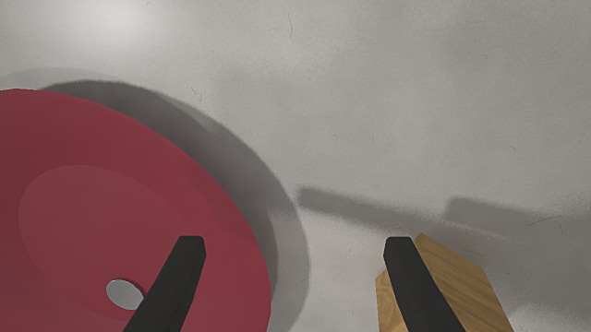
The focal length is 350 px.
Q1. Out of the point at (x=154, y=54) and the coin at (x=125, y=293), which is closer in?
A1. point at (x=154, y=54)

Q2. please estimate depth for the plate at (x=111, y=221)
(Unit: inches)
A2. 6.9

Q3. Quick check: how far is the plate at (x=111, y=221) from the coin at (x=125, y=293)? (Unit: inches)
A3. 1.9

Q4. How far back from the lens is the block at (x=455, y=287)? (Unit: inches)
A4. 5.2

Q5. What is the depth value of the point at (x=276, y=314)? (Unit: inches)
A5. 7.6

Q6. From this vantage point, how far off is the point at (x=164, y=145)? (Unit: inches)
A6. 5.2

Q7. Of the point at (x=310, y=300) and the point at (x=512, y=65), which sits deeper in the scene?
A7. point at (x=310, y=300)

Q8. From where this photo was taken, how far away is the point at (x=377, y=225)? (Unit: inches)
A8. 6.2

